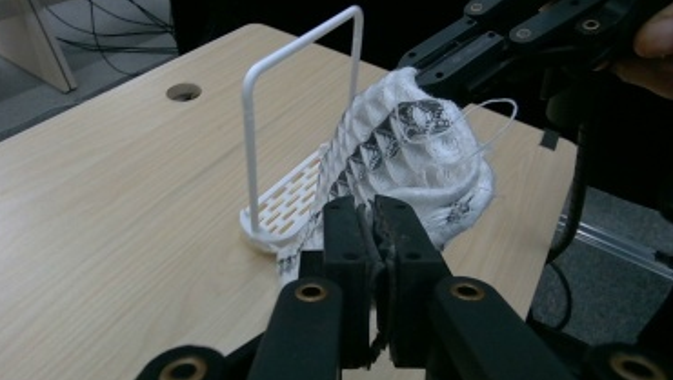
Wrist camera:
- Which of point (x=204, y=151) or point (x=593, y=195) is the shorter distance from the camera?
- Point (x=204, y=151) is nearer.
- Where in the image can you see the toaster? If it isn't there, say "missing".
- missing
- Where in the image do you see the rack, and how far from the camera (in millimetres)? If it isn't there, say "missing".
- (x=286, y=200), 421 mm
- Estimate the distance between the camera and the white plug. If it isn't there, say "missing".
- missing
